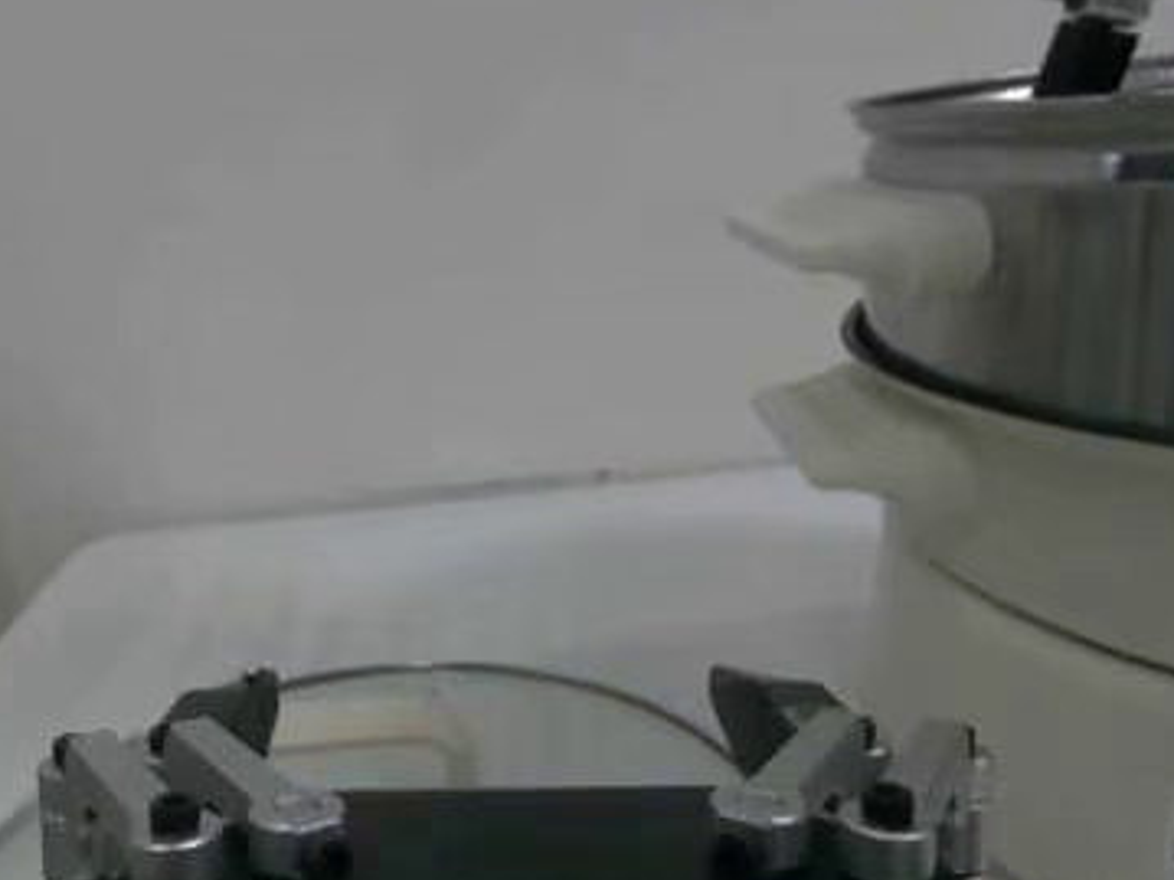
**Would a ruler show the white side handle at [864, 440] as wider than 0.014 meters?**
yes

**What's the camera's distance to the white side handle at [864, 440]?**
It's roughly 0.296 meters from the lens.

